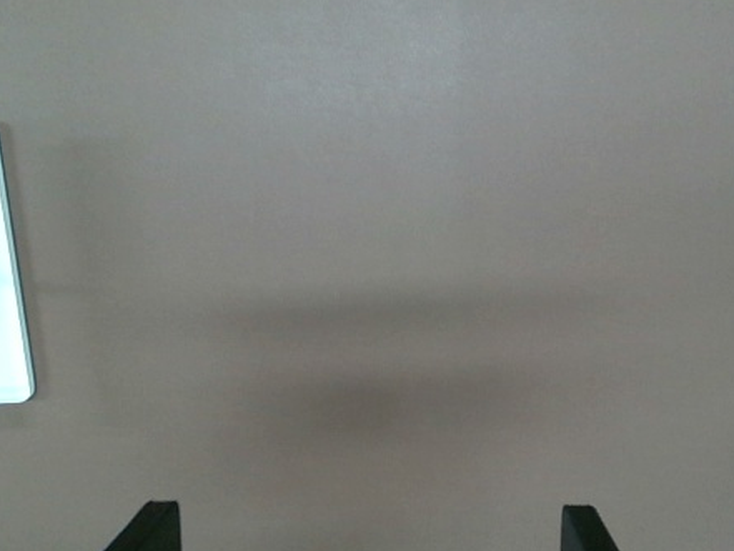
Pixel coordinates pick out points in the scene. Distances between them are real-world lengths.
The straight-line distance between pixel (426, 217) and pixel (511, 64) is 14.1 cm.
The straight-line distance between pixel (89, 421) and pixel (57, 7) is 34.6 cm.
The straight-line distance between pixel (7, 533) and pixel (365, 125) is 49.2 cm.
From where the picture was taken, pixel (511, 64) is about 50.9 cm away.
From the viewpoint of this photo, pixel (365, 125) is 52.5 cm away.
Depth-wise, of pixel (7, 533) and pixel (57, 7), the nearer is pixel (57, 7).
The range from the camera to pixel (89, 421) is 58.7 cm.
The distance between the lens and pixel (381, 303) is 55.3 cm.
